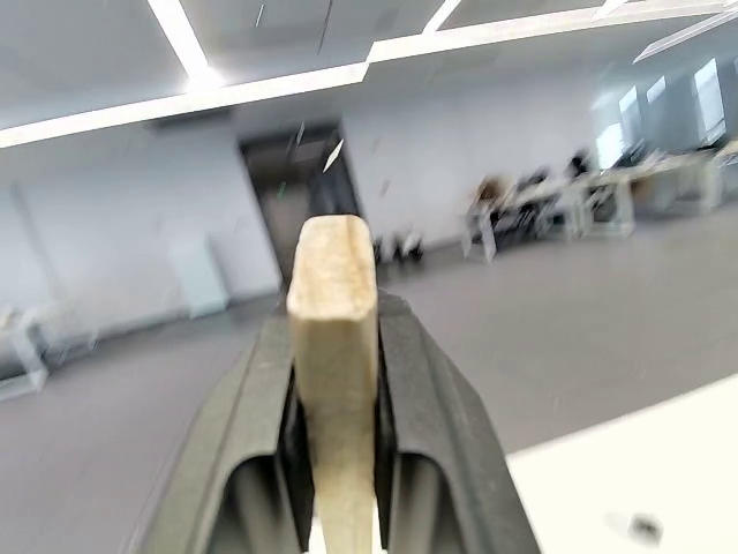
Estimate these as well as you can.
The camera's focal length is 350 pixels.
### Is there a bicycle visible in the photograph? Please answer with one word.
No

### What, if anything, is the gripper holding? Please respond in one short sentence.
The gripper is holding a pale, wooden-looking block between its jaws.

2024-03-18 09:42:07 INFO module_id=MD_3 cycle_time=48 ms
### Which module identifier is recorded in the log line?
The identifier is MD_3.

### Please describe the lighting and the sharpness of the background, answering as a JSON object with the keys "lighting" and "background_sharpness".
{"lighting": "bright", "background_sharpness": "blurred"}

### Give the depth of the spot at [334, 381] relative to the camera. Give it in millimetres.
62

### Can you tell how far point [441, 394] is from the camera? Give it in millimetres.
60

